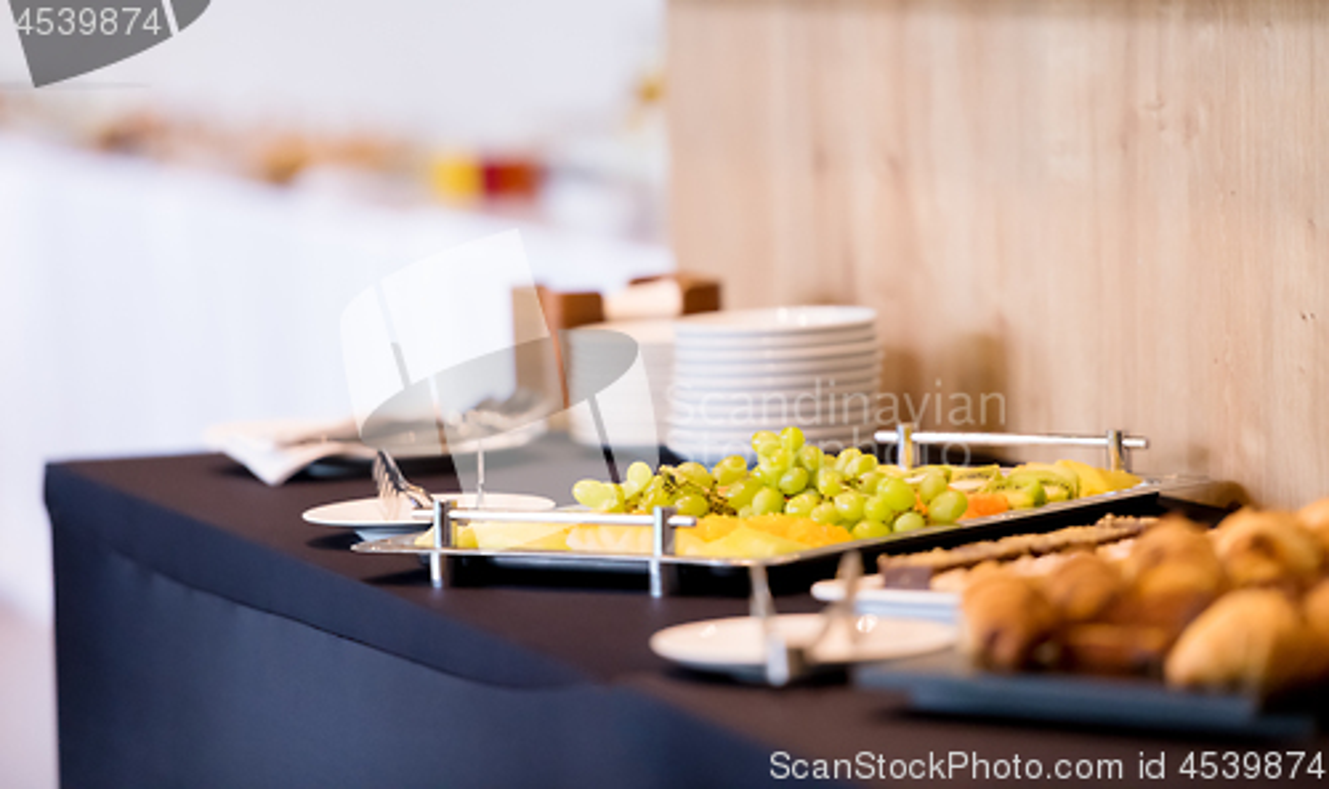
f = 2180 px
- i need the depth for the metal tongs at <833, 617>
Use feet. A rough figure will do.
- around 4 ft
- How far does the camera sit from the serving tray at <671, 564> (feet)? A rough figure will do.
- around 5 ft
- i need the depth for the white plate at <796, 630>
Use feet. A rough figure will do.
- around 4 ft
